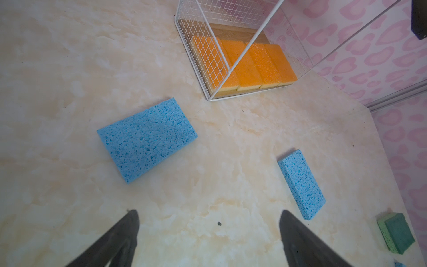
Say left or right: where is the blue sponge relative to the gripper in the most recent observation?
Left.
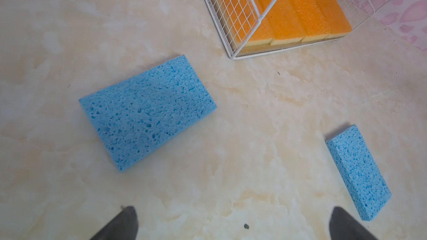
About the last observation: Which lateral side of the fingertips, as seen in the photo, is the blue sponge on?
Left.
